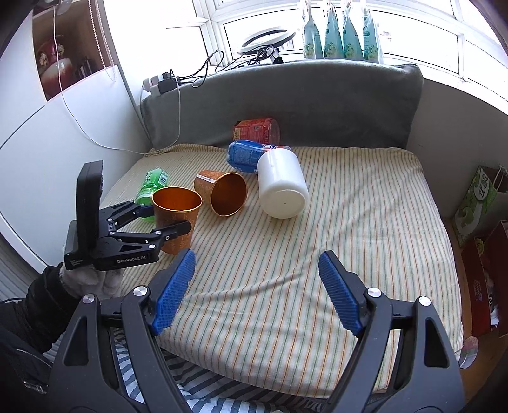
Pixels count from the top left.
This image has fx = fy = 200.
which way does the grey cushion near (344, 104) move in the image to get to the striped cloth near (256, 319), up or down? down
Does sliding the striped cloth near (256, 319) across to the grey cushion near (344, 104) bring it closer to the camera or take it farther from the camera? farther
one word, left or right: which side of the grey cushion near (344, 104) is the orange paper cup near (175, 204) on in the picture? left
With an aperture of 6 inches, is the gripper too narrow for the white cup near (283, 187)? no
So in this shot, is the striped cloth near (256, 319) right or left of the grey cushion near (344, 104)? left
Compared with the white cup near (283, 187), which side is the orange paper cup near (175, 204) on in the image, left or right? left
